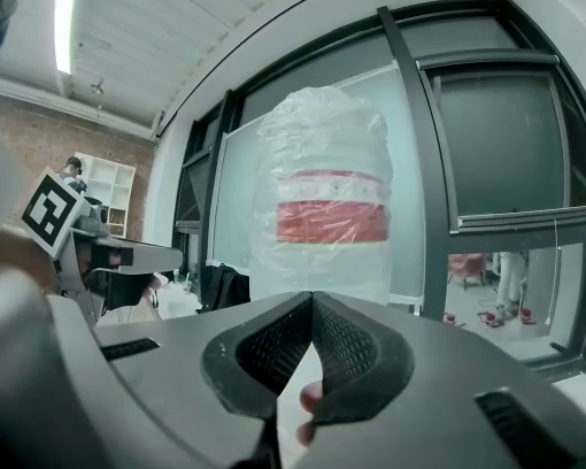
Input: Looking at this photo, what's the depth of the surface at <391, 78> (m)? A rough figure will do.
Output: 0.6 m
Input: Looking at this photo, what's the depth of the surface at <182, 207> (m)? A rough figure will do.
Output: 2.0 m
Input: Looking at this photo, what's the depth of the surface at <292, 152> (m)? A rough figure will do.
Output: 0.2 m
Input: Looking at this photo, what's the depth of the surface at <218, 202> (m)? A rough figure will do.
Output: 1.6 m
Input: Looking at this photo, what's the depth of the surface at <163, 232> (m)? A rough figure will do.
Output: 2.0 m
